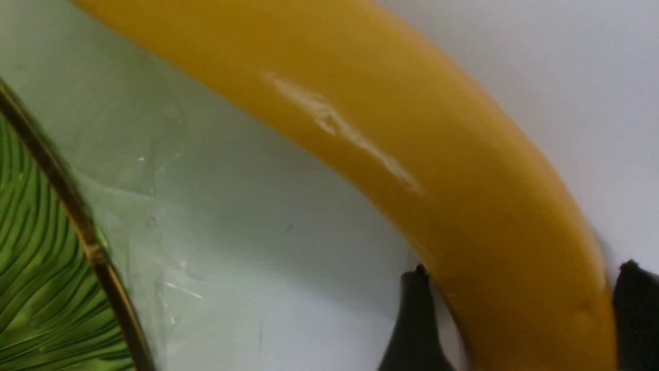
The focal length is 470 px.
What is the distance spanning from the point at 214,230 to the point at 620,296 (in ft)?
0.34

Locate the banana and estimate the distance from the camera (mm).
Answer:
(391, 138), 95 mm

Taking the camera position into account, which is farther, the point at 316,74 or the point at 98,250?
the point at 98,250

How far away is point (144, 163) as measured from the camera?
0.13 metres

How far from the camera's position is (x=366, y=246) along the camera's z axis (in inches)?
5.15

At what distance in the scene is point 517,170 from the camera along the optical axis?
0.10m

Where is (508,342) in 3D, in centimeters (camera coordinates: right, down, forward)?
(3.9, 3.4, 10.7)

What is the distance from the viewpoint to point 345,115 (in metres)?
0.10

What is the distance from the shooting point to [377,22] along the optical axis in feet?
0.32

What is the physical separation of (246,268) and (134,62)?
6.3cm

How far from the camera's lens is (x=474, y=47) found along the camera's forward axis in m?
0.12

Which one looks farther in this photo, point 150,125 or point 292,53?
point 150,125

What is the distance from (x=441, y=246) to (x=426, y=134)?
2.5cm

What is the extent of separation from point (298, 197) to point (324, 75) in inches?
1.76

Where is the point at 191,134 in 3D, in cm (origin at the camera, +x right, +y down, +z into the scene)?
(-4.1, -1.6, 12.9)

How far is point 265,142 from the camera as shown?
12.8cm

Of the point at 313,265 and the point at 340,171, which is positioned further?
the point at 313,265

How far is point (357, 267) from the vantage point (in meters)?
0.13
